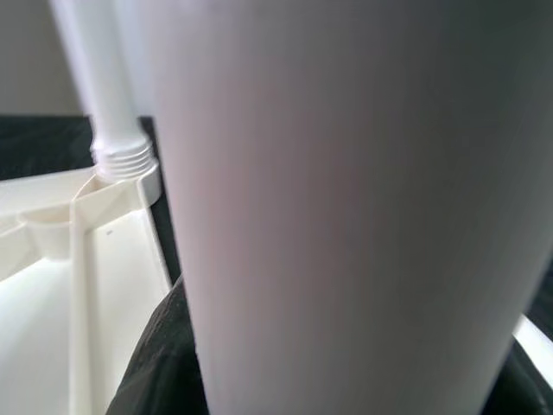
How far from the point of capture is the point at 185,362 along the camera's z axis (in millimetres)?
63

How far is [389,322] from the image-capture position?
0.058 metres

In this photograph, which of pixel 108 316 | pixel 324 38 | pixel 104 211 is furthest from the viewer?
pixel 104 211

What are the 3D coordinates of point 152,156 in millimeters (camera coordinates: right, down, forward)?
(-139, -51, 389)

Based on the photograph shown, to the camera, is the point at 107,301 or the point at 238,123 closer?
the point at 238,123

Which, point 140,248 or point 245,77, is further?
point 140,248

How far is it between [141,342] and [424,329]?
0.052 metres

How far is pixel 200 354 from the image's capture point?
67mm

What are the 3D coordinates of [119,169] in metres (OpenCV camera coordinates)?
(-0.163, -0.035, 0.362)

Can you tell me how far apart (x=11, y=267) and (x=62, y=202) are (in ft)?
0.235

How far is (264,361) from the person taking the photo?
0.063m

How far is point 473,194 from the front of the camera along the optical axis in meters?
0.051

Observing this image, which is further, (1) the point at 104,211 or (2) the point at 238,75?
(1) the point at 104,211

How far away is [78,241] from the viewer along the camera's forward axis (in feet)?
1.047

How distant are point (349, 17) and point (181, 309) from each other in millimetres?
59

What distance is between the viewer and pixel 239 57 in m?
0.050

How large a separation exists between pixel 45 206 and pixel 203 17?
0.345 m

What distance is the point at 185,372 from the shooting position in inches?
2.46

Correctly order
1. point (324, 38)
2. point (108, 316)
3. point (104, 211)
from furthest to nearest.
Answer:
point (104, 211)
point (108, 316)
point (324, 38)

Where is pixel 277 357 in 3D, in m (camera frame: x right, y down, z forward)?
(0.000, 0.028, 0.062)

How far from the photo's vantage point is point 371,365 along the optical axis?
6.1 centimetres

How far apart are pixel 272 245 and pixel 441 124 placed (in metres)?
0.030

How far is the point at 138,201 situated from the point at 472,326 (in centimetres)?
36.9
